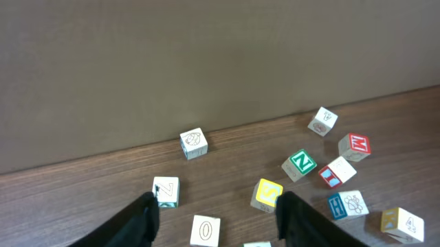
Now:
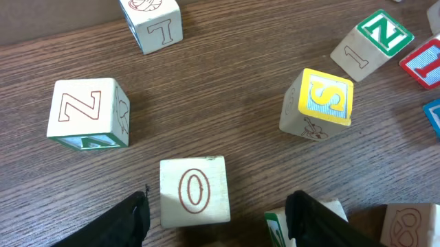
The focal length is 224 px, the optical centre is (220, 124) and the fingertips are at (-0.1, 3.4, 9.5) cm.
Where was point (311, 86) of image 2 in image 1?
[263, 187]
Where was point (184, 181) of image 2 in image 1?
[202, 226]
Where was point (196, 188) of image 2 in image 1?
[206, 229]
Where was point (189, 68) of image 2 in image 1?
[209, 169]
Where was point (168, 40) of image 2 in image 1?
[200, 154]
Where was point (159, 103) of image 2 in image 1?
[193, 186]
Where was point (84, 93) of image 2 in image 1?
[166, 183]
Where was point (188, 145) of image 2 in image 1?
[205, 209]
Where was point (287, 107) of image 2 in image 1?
[254, 194]
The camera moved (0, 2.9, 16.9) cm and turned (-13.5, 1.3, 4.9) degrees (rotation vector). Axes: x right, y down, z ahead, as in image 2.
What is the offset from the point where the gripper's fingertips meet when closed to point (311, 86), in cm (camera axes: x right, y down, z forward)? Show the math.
Match in image 1: (263, 187)
Lens distortion: small
Corrected for the turn = (263, 187) rotated by (13.5, -1.3, -4.9) degrees = (259, 129)
Shift in x = 259 − 311 = -52 px
Pixels from centre = 259 − 220 = 39 px
Depth = (focal length × move right − pixels from centre × move ahead) ÷ shift = (224 × 0 − 39 × 16.9) ÷ (-52) = (0 − 659.1) ÷ (-52) = -659.1 ÷ (-52) = 12.7 cm
Right of the camera = (x − centre x) × depth ÷ focal length = (311 − 220) × 12.7 ÷ 224 = 5.2 cm
Down from the camera = (y − centre y) × depth ÷ focal length = (86 − 124) × 12.7 ÷ 224 = -2.2 cm
From the fingertips = (right, down, depth) − fingertips = (5.2, -2.2, 12.7) − (-0.1, 3.4, 9.5) = (5.3, -5.6, 3.2) cm
Is that point where the fingertips would close? no
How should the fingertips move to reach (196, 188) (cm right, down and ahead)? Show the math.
Match in image 1: (206, 229)
Lens distortion: small, but the point shifts too little to triangulate reliably
Estimated depth ≈ 10.3 cm
Right of the camera = (x − centre x) × depth ÷ focal length = (196 − 220) × 10.3 ÷ 224 = -1.1 cm
Down from the camera = (y − centre y) × depth ÷ focal length = (188 − 124) × 10.3 ÷ 224 = 2.9 cm
From the fingertips = (right, down, depth) − fingertips = (-1.1, 2.9, 10.3) − (-0.1, 3.4, 9.5) = (-1.0, -0.5, 0.8) cm
Is that point where the fingertips would close? maybe
